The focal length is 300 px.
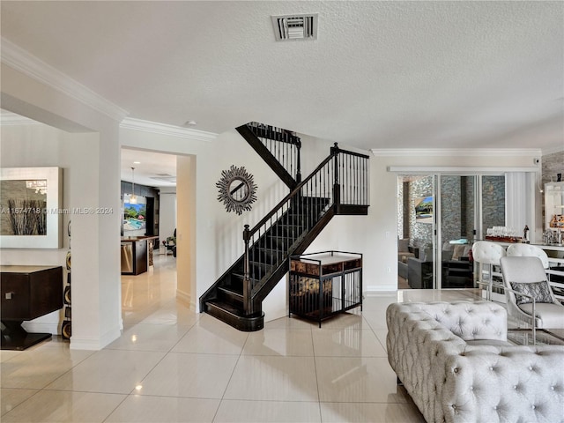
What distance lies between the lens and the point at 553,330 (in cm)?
397

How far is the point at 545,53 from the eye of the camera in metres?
2.43

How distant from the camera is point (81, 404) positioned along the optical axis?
2373 millimetres

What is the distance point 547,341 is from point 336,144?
13.1ft

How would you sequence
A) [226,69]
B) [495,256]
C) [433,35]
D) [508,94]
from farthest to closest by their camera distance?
1. [495,256]
2. [508,94]
3. [226,69]
4. [433,35]

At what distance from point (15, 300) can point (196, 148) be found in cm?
289

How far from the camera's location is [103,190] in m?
3.46

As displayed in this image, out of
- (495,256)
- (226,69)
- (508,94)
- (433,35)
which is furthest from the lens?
(495,256)

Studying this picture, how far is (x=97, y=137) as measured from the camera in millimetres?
3400

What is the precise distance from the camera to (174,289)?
6.12 m

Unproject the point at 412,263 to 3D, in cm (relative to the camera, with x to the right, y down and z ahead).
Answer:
(275, 108, 629)

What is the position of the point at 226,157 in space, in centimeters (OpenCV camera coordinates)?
(-94, -91, 500)

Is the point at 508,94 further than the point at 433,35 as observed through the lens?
Yes

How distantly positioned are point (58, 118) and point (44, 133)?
3.93 feet

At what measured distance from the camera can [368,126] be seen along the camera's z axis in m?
4.47

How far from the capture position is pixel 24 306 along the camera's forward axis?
336 cm

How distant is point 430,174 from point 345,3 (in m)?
5.04

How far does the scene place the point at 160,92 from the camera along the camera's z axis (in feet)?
10.3

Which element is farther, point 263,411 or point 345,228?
point 345,228

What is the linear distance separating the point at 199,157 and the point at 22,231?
7.96 feet

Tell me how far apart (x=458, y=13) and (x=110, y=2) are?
2198mm

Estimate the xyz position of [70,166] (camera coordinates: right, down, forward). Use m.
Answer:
(-2.46, -0.53, 3.48)

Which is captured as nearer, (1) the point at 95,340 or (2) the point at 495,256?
(1) the point at 95,340
